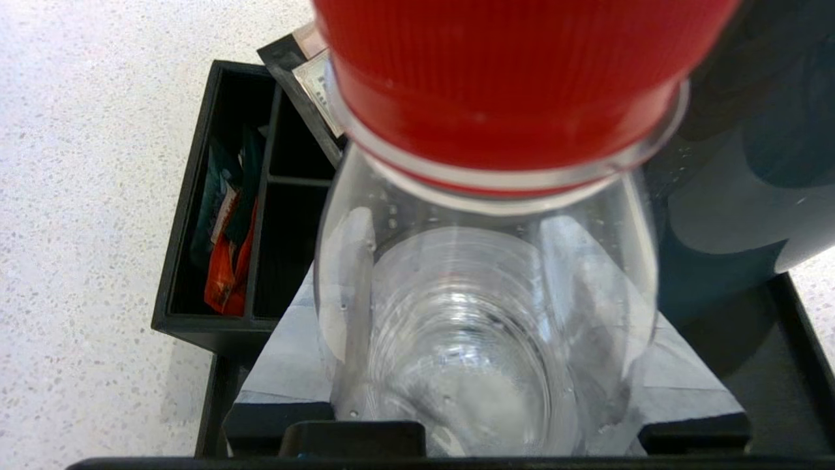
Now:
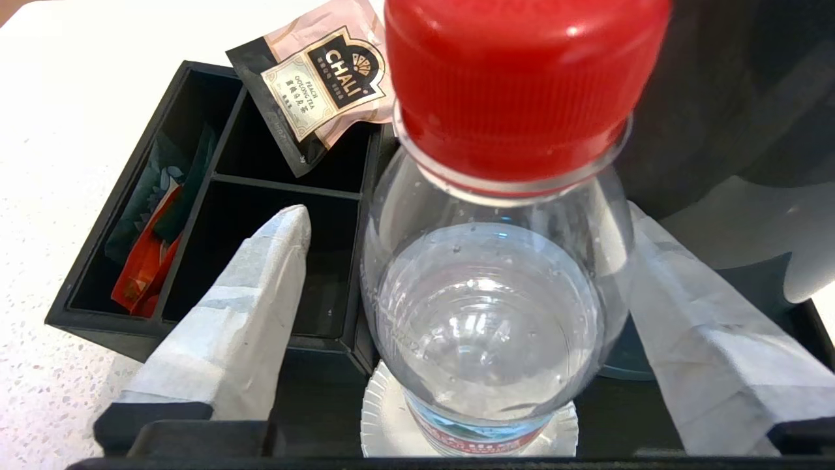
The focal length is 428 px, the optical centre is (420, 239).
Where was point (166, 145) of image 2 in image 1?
[217, 149]
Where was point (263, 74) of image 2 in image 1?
[295, 71]
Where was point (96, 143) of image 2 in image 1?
[100, 135]
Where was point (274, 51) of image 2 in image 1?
[303, 47]
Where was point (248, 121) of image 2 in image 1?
[286, 120]
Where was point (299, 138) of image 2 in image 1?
[336, 134]
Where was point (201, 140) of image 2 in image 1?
[242, 139]
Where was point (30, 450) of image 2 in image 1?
[112, 437]
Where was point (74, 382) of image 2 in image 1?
[139, 374]
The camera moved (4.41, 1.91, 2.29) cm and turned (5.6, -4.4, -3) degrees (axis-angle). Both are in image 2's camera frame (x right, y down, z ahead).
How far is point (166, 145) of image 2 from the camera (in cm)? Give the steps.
Same point in image 1: (217, 149)
Lens distortion: small
Corrected for the turn = (217, 149) rotated by (-5.6, 4.4, 3) degrees = (262, 185)
Shift in x = 262 - 166 = 96 px
Pixels from centre = 262 - 420 = -158 px
Depth = (focal length · move right - pixels from centre · move ahead) / shift = (428 · 4.41 - (-158) · 2.29) / 96 = (1887.48 - (-361.82)) / 96 = 2249.3 / 96 = 23.4 cm
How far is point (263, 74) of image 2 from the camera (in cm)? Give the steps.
Same point in image 1: (295, 71)
Lens distortion: small
Corrected for the turn = (295, 71) rotated by (-5.6, 4.4, 3) degrees = (341, 115)
Shift in x = 341 - 263 = 78 px
Pixels from centre = 341 - 420 = -79 px
Depth = (focal length · move right - pixels from centre · move ahead) / shift = (428 · 4.41 - (-79) · 2.29) / 78 = (1887.48 - (-180.91)) / 78 = 2068.39 / 78 = 26.5 cm
